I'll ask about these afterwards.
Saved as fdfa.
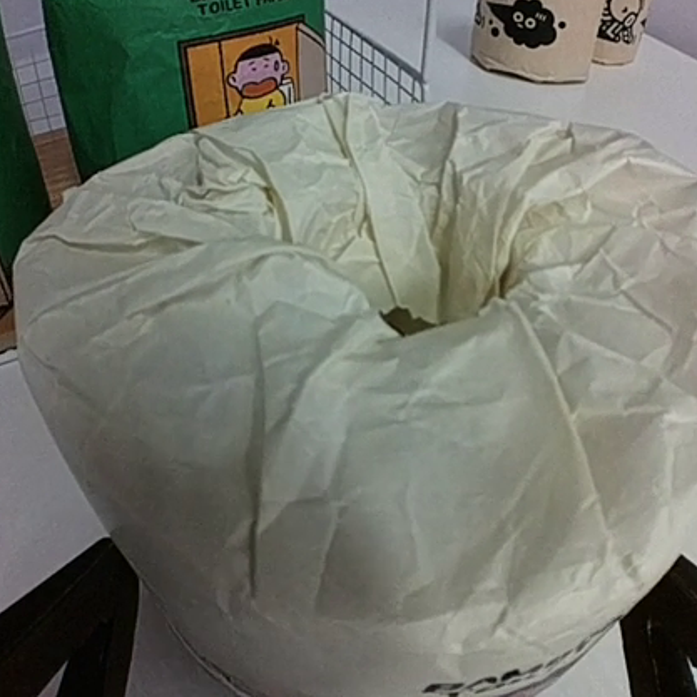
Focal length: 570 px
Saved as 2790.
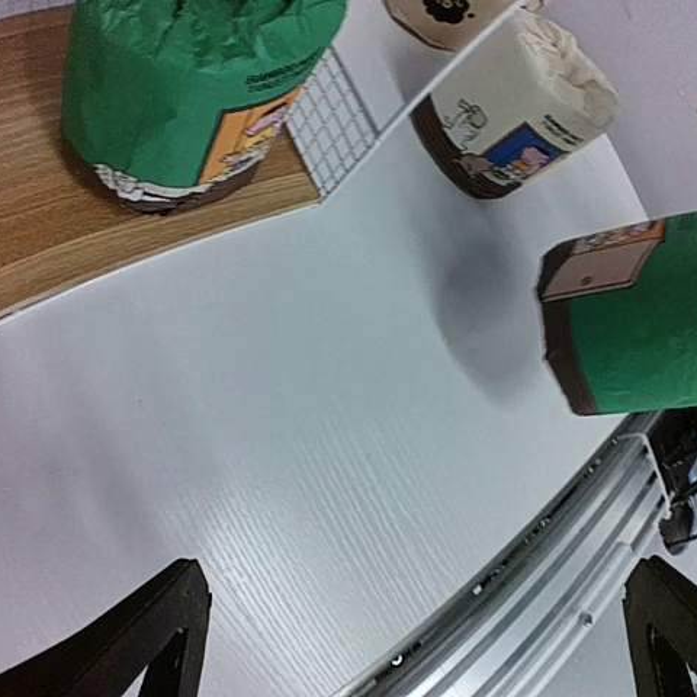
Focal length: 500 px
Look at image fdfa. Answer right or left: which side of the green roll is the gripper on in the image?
Right
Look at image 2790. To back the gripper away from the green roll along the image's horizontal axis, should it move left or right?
Left
